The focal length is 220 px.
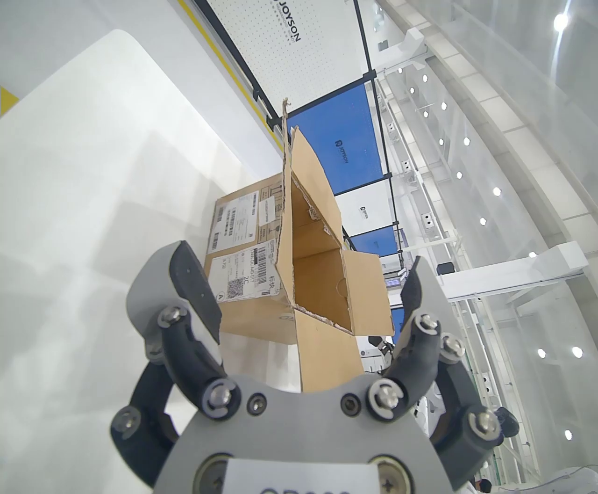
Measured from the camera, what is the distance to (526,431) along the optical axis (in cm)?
504.1

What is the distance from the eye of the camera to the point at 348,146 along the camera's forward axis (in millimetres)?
2759

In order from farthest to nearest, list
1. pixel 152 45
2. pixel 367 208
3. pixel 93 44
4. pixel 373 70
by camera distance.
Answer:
1. pixel 367 208
2. pixel 373 70
3. pixel 152 45
4. pixel 93 44

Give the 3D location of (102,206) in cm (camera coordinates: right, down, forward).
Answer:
(-23.0, -4.7, 24.2)

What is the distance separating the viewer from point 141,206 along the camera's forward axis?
0.937ft

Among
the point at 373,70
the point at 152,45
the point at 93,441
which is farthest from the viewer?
the point at 373,70

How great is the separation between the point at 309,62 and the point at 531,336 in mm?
8565

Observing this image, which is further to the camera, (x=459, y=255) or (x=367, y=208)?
(x=459, y=255)

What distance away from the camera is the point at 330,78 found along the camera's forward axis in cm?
205.8

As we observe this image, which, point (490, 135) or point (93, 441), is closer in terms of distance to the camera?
point (93, 441)

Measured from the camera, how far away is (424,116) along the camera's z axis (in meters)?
7.123

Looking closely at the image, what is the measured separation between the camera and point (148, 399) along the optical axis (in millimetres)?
74

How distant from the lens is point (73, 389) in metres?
0.181

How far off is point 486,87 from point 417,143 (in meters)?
2.243

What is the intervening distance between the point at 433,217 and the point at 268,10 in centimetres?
643.6

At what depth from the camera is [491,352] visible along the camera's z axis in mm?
6150

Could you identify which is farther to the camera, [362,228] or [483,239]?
[483,239]

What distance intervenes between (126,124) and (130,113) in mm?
21

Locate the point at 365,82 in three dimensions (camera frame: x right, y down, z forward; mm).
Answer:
(581, -1598, 2106)

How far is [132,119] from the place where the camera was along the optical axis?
29.7 centimetres

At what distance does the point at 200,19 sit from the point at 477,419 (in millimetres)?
2440

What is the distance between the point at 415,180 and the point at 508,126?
244.3cm

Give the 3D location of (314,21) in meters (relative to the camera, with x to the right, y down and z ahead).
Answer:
(0.073, -1.786, 1.662)
